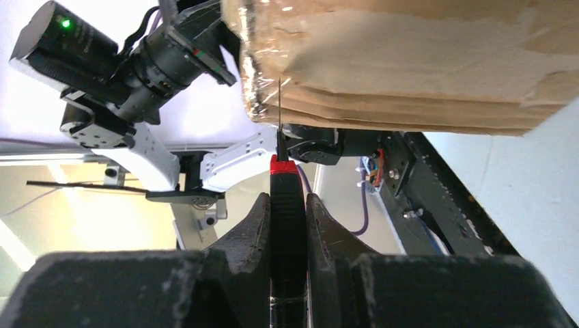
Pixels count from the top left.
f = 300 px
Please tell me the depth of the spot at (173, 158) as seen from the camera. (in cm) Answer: 50.6 centimeters.
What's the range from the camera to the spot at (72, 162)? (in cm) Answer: 75.7 centimeters.
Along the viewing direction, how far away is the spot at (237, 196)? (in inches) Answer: 38.3 inches.
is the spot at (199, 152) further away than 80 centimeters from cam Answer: Nope.
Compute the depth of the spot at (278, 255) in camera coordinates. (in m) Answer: 0.115 meters.
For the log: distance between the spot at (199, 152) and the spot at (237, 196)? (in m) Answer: 0.436 meters.
